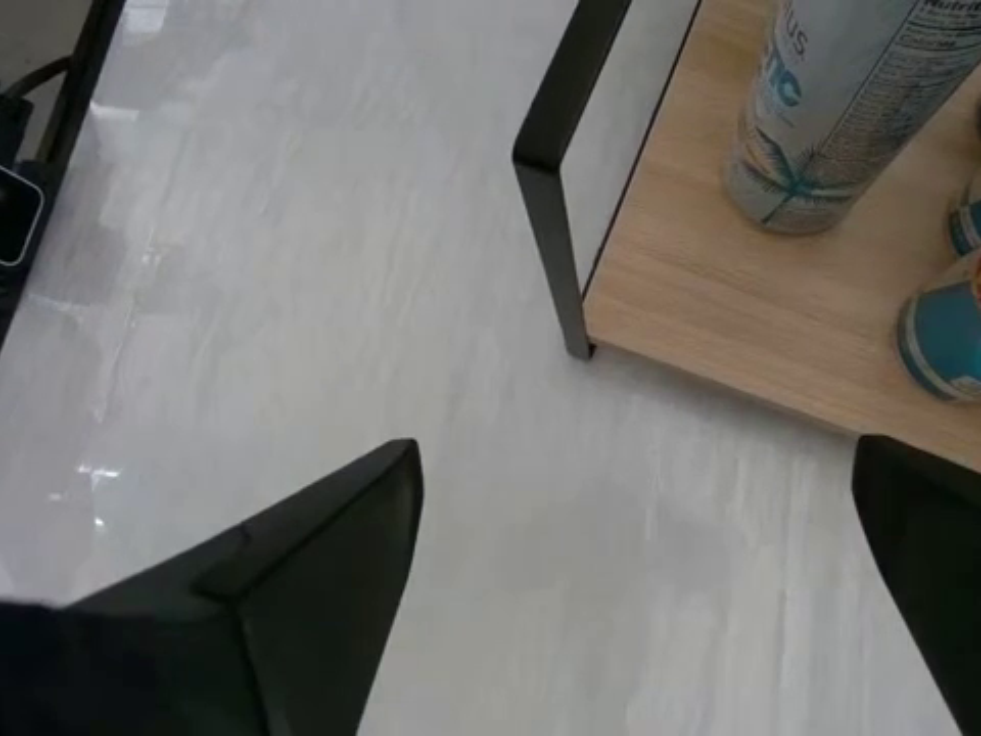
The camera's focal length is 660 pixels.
How far should the end effector advance along its axis to be level with the silver can located at x=869, y=60? Round it.
Answer:
3 in
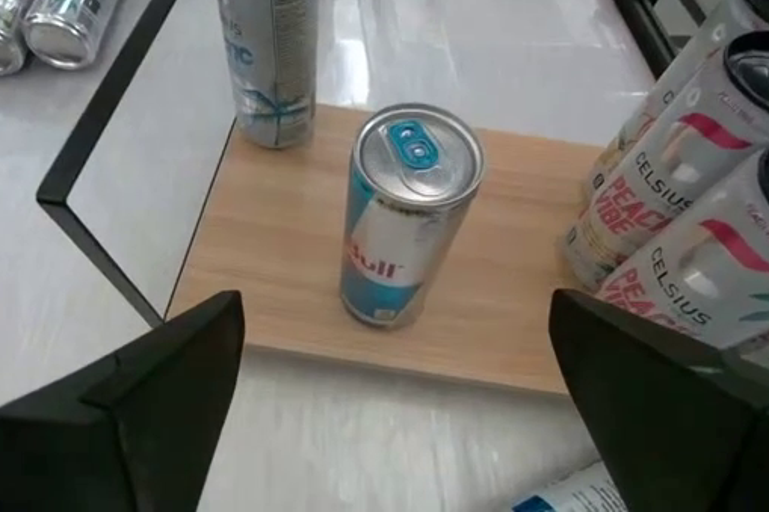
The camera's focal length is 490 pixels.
How far should the end effector advance along its axis to be level with the blue pull-tab? Round it.
Answer:
4 in
